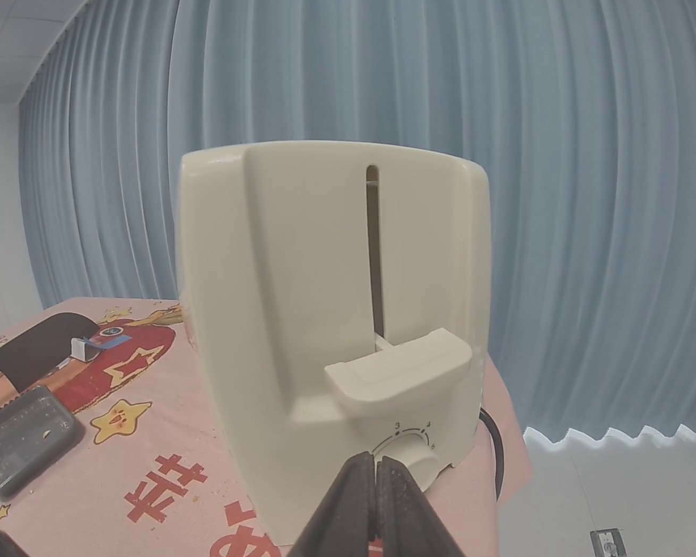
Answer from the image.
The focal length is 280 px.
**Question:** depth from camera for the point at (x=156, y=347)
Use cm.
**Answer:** 31.9cm

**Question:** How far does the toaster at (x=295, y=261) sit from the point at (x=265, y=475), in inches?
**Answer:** 3.0in

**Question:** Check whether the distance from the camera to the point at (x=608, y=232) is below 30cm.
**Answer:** no

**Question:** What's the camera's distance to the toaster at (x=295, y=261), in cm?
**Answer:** 7.8cm

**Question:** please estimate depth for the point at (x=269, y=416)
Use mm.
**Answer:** 79mm

